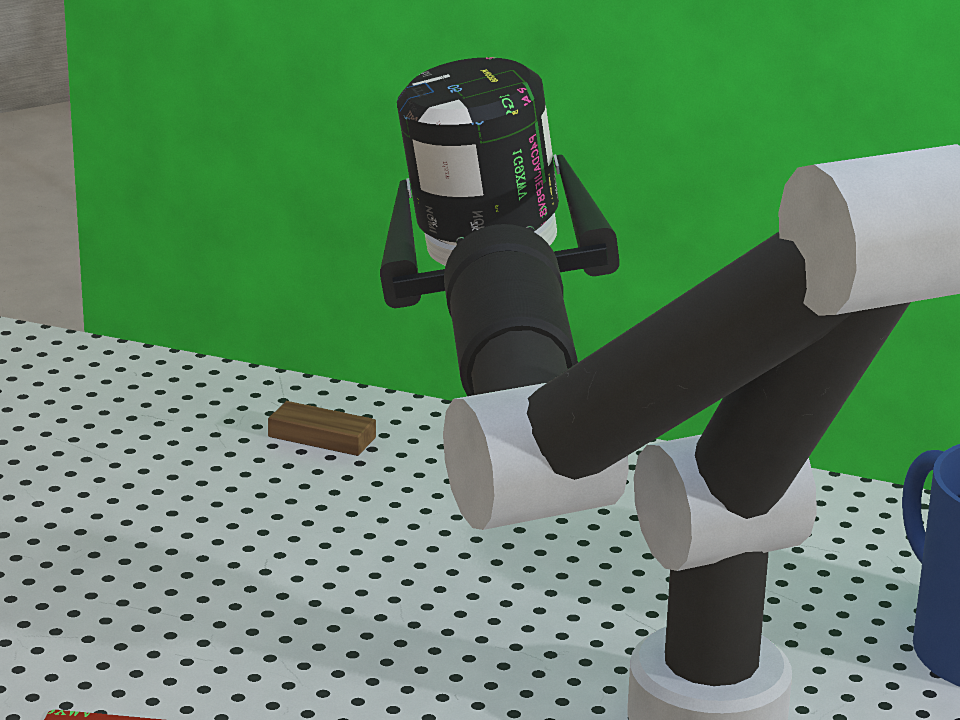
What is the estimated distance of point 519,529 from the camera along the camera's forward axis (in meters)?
1.260

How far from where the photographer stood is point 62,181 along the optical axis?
3.516m

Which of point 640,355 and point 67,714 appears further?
point 67,714

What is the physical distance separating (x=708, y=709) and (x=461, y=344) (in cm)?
20.1

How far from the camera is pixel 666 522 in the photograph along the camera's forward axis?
3.398 feet

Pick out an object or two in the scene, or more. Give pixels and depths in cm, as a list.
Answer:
- jar (478, 150): 122.3 cm

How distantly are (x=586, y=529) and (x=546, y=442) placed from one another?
0.294m

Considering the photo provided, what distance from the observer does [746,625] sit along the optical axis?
1.058 meters

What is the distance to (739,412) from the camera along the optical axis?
0.973m

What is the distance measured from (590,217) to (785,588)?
0.724ft

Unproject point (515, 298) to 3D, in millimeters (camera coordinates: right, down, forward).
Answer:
(16, -28, 1073)

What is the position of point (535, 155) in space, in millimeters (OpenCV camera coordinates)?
(30, -109, 1241)

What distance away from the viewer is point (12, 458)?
4.331ft

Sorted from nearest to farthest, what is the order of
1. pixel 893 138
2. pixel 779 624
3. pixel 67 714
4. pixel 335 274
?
1. pixel 67 714
2. pixel 779 624
3. pixel 893 138
4. pixel 335 274

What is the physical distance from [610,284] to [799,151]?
0.171m

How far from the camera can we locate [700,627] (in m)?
1.056

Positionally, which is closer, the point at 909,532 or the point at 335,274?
the point at 909,532

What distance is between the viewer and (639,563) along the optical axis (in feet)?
4.038
